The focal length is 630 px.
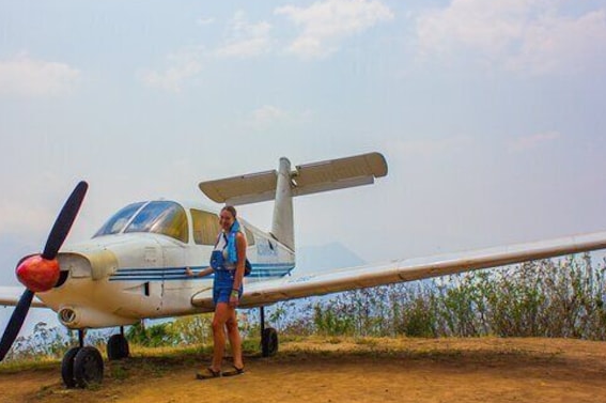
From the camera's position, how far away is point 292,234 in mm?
13452

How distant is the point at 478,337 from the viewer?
12038mm

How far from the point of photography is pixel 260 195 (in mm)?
13742

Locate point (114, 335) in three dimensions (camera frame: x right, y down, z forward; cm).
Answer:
(-313, 222, 1034)

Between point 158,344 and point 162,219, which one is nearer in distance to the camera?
point 162,219

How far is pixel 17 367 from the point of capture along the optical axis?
34.2ft

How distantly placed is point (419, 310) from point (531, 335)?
2.12 m

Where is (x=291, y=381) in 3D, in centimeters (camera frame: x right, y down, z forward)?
(-14, 208, 734)

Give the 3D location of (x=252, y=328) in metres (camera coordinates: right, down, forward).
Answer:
(-1.14, 2.85, 14.13)

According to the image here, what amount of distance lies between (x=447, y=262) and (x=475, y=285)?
491 centimetres

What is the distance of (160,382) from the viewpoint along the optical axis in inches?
301

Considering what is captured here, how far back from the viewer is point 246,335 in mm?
14046

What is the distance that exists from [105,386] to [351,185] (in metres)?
6.76

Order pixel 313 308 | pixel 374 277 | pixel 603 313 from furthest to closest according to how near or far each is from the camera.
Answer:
1. pixel 313 308
2. pixel 603 313
3. pixel 374 277

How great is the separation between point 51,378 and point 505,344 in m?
6.95

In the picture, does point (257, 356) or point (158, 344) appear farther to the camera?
point (158, 344)

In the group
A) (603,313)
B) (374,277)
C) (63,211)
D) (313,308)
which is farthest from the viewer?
(313,308)

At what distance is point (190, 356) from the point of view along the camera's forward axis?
34.7ft

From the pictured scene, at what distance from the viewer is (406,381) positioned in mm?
7185

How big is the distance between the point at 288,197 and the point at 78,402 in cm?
720

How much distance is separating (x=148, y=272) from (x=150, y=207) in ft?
3.71

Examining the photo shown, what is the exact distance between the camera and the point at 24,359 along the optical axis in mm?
12066

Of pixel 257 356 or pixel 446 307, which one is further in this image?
pixel 446 307
